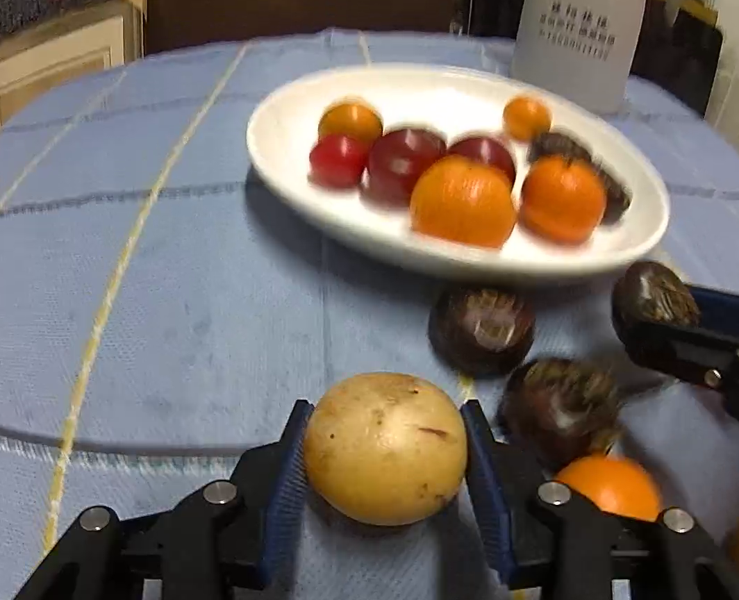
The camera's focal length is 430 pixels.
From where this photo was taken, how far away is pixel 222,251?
About 8.0 in from the camera.
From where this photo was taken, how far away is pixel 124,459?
About 5.0 in from the camera.
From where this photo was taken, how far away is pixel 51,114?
About 14.1 in from the camera.
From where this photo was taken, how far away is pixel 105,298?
About 7.1 in from the camera.
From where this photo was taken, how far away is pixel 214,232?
About 8.4 in from the camera.
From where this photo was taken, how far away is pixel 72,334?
About 6.4 in from the camera.
